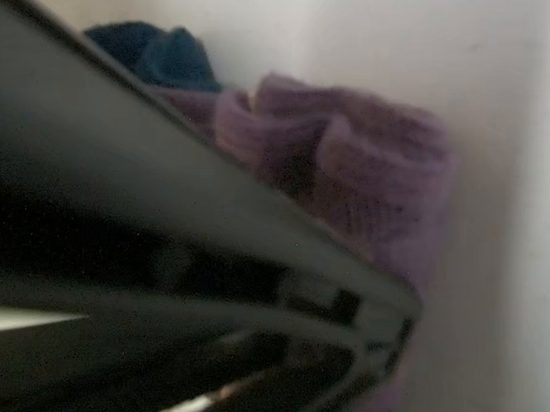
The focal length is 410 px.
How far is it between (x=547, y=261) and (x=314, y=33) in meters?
0.06

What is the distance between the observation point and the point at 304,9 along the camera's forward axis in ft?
0.25

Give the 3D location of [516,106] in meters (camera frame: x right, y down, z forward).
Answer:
(0.037, -0.014, 0.058)

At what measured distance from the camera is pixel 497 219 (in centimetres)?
6.7

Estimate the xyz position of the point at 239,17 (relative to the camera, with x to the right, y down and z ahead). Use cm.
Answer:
(-0.7, -3.9, 8.7)

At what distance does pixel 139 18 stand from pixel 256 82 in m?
0.04

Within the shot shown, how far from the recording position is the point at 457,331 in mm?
79

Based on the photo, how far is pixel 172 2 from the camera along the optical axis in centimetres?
10.0

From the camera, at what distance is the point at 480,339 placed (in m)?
0.08

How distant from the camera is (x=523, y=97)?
0.188ft

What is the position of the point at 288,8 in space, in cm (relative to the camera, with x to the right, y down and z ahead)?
(0.3, -3.7, 7.8)

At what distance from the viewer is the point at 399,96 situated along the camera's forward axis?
2.75 inches

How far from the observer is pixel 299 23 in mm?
78

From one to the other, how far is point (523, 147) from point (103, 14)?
0.12 metres

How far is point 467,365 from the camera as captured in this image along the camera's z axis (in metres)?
0.08

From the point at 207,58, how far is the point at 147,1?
2.6 cm
